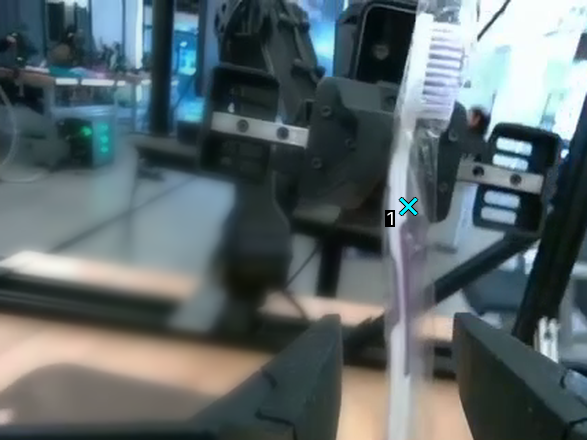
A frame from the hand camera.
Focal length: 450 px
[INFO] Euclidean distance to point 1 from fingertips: 6 cm
